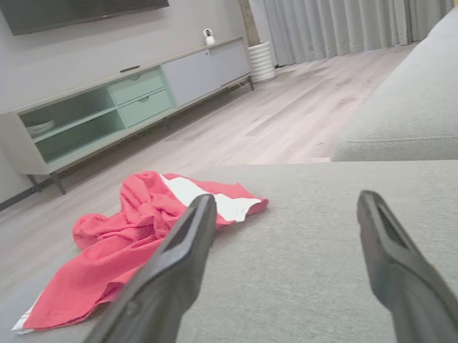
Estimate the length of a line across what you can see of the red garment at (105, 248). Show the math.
Real span: about 25.1 cm
Endpoints: (36, 329), (163, 181)
Span in pixels = sqrt((163 - 36)^2 + (329 - 181)^2) = 195 px
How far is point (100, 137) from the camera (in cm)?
217.7
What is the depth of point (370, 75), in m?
2.647
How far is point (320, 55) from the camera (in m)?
4.068
